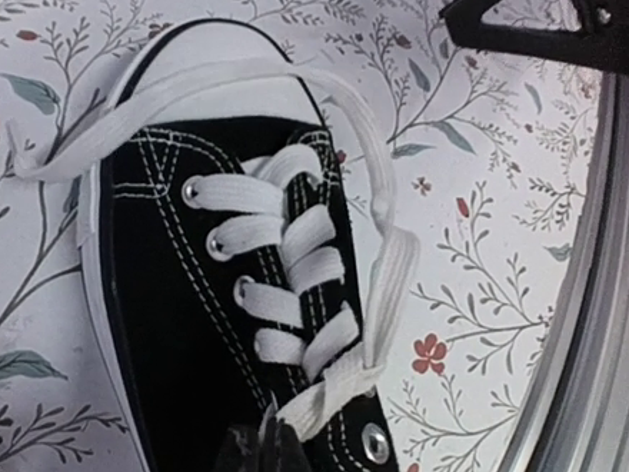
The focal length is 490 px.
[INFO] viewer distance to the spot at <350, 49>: 24.8 centimetres
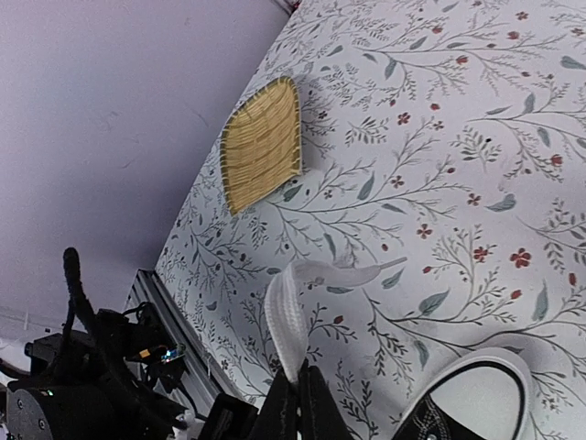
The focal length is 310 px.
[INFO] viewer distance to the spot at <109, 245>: 60.2 centimetres
